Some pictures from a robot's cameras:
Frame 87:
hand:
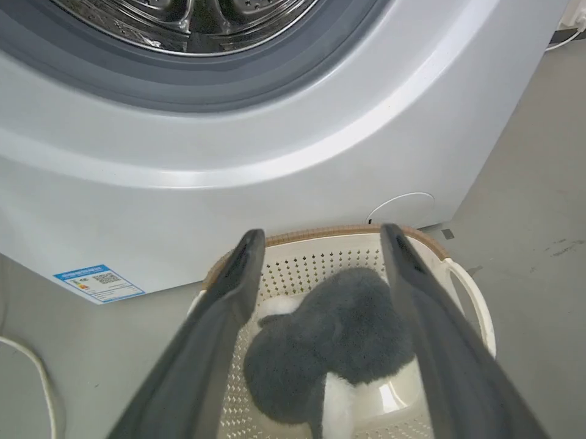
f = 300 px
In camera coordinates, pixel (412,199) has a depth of 16.6in.
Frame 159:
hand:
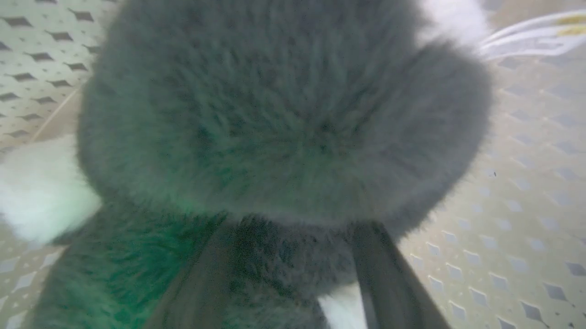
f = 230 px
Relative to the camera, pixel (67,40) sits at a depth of 4.4in.
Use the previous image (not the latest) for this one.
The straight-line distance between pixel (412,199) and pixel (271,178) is 8.6in.
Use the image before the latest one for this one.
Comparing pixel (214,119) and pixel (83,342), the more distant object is pixel (83,342).
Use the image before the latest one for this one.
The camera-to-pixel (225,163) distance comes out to 13.0in.
